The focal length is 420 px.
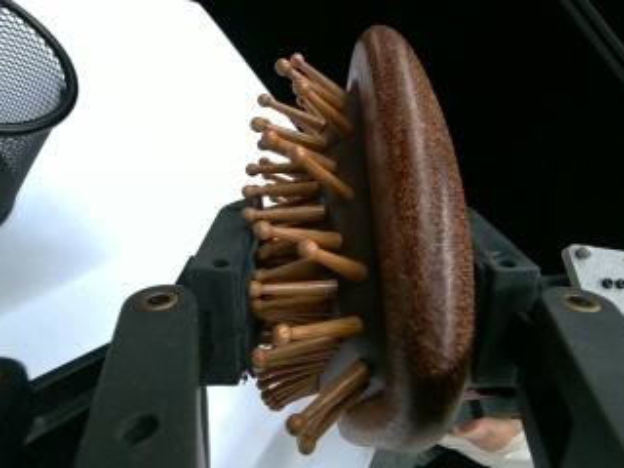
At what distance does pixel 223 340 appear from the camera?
8.5 cm

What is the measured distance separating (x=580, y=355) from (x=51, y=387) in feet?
0.265

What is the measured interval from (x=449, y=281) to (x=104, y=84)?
0.373m

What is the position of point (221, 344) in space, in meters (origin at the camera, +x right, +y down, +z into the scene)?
(-0.018, 0.022, 0.085)

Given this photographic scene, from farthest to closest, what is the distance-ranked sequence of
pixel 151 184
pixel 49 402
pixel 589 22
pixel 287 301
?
pixel 589 22
pixel 151 184
pixel 287 301
pixel 49 402

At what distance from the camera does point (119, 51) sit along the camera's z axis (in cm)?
38.9

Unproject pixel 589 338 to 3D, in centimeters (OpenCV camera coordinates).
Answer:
(4.3, 1.6, 6.5)

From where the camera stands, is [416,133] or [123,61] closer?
[416,133]

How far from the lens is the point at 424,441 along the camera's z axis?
74 millimetres

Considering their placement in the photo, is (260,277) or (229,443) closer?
(260,277)

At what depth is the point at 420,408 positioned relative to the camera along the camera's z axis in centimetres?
6.8

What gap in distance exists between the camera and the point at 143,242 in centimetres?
30.3

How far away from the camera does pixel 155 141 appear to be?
1.188ft

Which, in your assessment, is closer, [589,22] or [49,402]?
[49,402]

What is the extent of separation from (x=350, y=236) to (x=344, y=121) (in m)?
0.028

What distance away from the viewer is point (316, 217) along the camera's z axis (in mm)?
99

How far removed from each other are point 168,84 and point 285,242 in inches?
14.81

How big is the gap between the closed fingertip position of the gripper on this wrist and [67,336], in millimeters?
201

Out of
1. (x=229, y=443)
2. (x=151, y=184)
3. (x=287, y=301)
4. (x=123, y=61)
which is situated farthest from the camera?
(x=123, y=61)

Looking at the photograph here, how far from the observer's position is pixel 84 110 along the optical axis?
327mm

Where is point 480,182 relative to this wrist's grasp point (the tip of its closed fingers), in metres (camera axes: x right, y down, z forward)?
(0.435, -0.139, 1.001)

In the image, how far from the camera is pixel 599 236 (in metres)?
1.006

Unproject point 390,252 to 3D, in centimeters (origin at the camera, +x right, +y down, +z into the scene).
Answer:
(1.3, 0.3, 7.1)

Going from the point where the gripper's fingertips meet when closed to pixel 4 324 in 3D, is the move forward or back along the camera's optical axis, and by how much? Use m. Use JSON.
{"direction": "forward", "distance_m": 0.107}

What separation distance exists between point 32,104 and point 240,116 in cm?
27.5

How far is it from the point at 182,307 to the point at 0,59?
21.9 centimetres

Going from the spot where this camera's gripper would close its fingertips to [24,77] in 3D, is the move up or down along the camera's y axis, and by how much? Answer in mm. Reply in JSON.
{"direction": "up", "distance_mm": 82}
